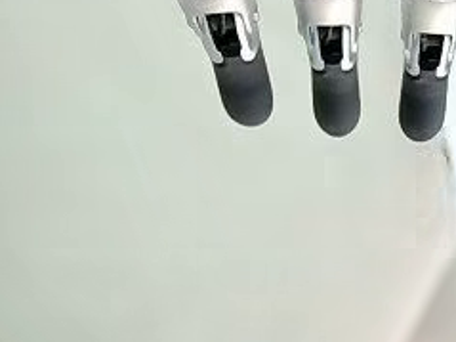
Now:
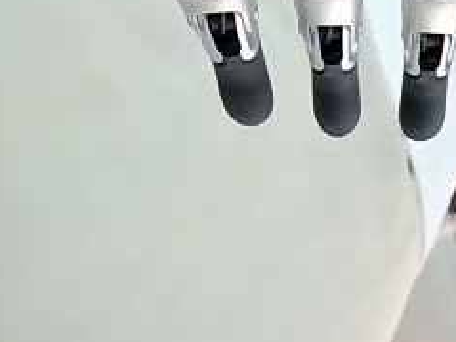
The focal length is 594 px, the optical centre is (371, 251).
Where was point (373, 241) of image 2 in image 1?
[395, 236]
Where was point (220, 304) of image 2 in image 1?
[239, 294]
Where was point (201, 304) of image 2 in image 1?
[220, 294]
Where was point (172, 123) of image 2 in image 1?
[198, 125]
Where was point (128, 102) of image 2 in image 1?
[156, 106]
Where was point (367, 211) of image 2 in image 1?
[390, 207]
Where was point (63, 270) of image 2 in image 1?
[94, 259]
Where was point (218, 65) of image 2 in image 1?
on the gripper
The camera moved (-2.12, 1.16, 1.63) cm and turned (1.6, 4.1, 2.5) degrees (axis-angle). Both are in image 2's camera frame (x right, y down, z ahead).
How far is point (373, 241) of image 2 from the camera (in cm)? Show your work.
Same point in image 1: (395, 236)
Lens distortion: small
Without the rotation = (395, 236) rotated by (-1.6, -4.1, -2.5) degrees = (352, 252)
Shift in x = 352 - 373 = -21 px
Pixels from centre = 352 - 371 = -19 px
Depth = (focal length * move right - pixels from centre * move ahead) / shift = (594 * (-2.12) - (-19) * 1.63) / (-21) = (-1259.28 - (-30.97)) / (-21) = -1228.31 / (-21) = 58.5 cm
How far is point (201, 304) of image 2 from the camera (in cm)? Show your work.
Same point in image 1: (220, 294)
Lens distortion: small
Without the rotation = (220, 294) rotated by (-1.6, -4.1, -2.5) degrees = (176, 319)
Shift in x = 176 - 201 = -25 px
Pixels from centre = 176 - 371 = -195 px
Depth = (focal length * move right - pixels from centre * move ahead) / shift = (594 * (-2.12) - (-195) * 1.63) / (-25) = (-1259.28 - (-317.85)) / (-25) = -941.43 / (-25) = 37.7 cm
